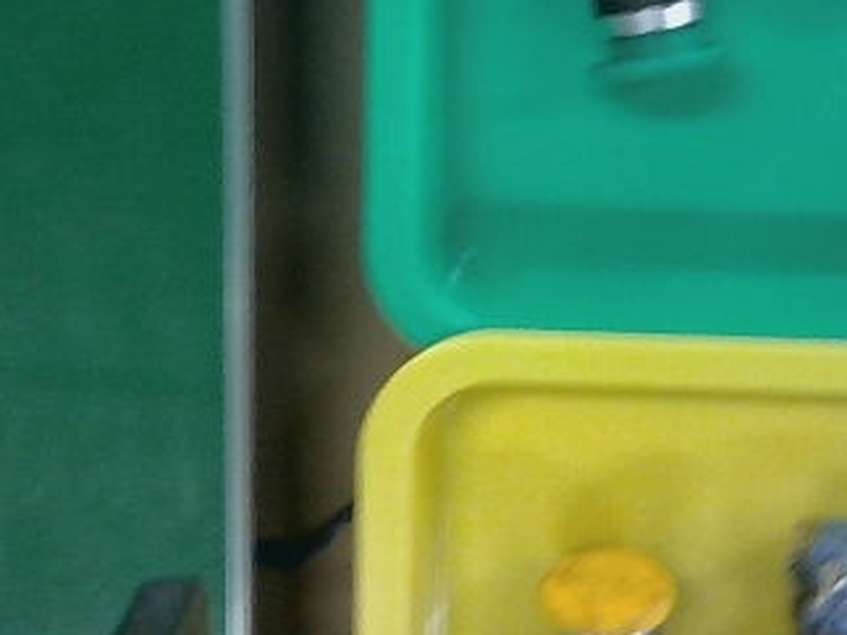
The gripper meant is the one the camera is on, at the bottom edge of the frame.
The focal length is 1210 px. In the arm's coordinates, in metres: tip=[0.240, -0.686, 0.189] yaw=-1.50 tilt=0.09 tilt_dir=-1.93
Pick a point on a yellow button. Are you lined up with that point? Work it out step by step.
Yellow button: at (609, 594)
Spot straight below the gripper: (479, 294)
Error right in the picture ~ 0.036 m
Error up in the picture ~ -0.089 m
Picture right, in the arm's axes = (cos(yaw), sin(yaw)) = (cos(-1.50), sin(-1.50)) = (0.071, -0.997)
Picture up, in the arm's axes = (-sin(yaw), cos(yaw)) = (0.997, 0.071)
Move = error right * picture right + error up * picture up = 0.036 * (0.071, -0.997) + (-0.089) * (0.997, 0.071) = (-0.086, -0.042) m
New position = tip + move = (0.240, -0.686) + (-0.086, -0.042) = (0.154, -0.728) m
Distance to move = sqrt((-0.086)**2 + (-0.042)**2) = 0.096 m
Lined up (within 0.02 m)? 0.096 >= 0.02, so no
